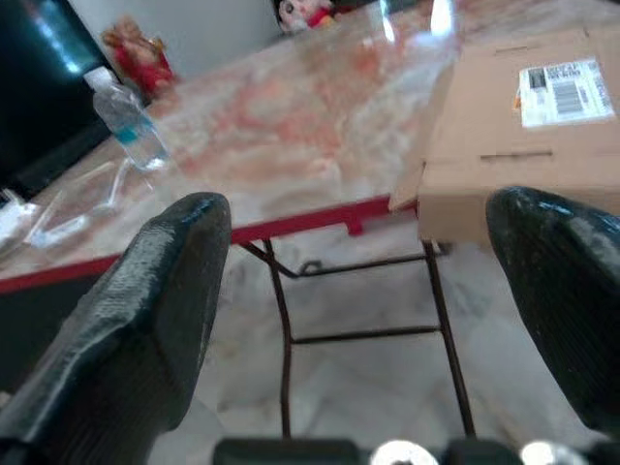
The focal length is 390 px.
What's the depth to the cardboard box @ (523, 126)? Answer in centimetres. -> Roughly 26.1 cm.
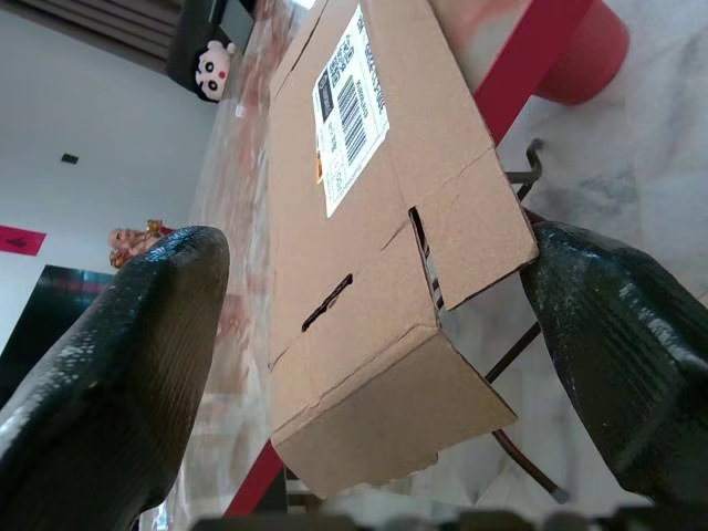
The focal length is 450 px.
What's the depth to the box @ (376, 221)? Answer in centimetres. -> Roughly 13.3 cm.
